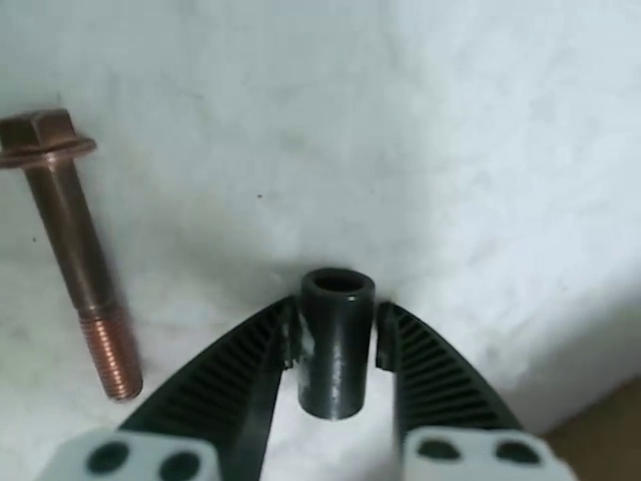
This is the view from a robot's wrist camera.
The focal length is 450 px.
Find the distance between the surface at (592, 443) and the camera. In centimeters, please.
13.6 cm
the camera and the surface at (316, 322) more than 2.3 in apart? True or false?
true
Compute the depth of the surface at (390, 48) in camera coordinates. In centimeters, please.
10.8 cm
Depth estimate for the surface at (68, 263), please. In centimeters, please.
11.6 cm
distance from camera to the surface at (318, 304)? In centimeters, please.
11.6 cm
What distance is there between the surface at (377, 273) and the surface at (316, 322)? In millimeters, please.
24 mm
